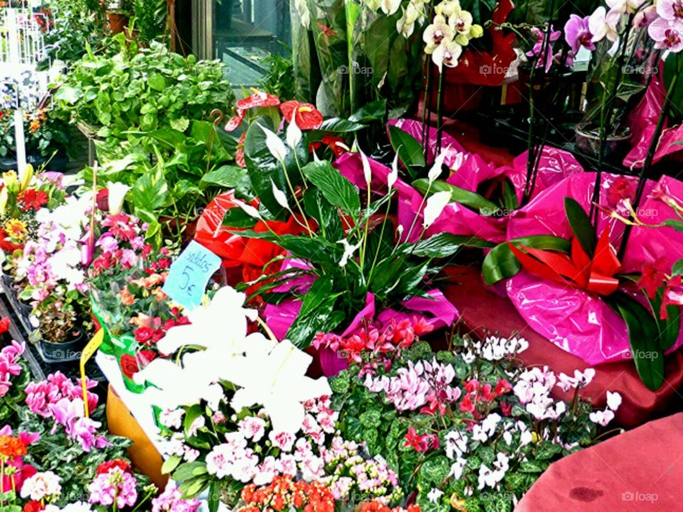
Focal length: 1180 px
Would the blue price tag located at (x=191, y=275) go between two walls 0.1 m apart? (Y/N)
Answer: Y
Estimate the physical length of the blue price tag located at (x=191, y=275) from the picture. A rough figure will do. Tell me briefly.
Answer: About 0.1 m, I think.
